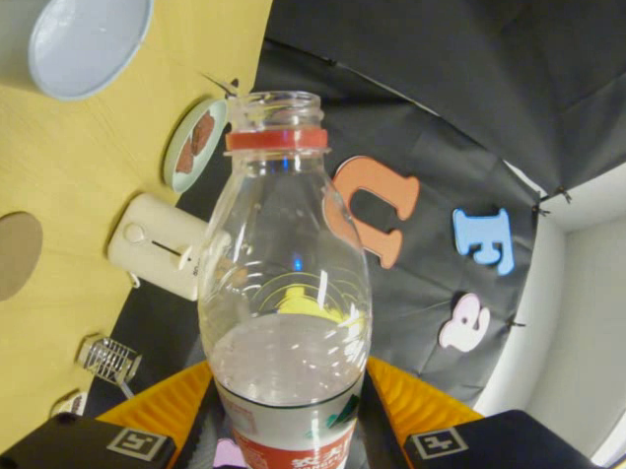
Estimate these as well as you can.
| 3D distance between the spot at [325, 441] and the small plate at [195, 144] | 599 millimetres |
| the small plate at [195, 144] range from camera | 570 millimetres |
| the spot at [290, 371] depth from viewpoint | 89 millimetres |
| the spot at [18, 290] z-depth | 232 millimetres |
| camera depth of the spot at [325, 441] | 99 millimetres |
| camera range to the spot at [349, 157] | 998 millimetres |
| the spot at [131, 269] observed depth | 432 millimetres |
